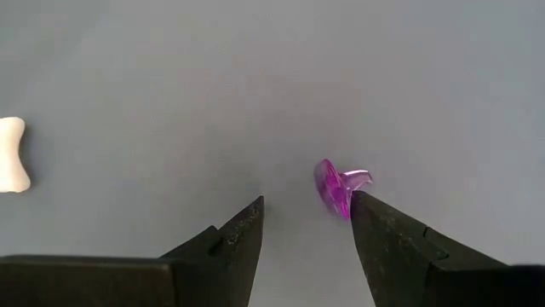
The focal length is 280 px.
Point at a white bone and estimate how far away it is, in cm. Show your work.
Pixel: (13, 166)
Edges: (15, 117), (15, 192)
Size in the image = 192 - 117 = 75 px
True size ≈ 2.6 cm
Depth = focal length * true size / size in the image = 280 * 2.6 / 75 = 9.7 cm
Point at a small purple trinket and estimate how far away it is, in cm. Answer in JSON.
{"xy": [338, 187], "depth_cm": 11.2}
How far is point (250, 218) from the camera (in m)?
0.078
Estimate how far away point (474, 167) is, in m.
0.122
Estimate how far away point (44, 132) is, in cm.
9.7
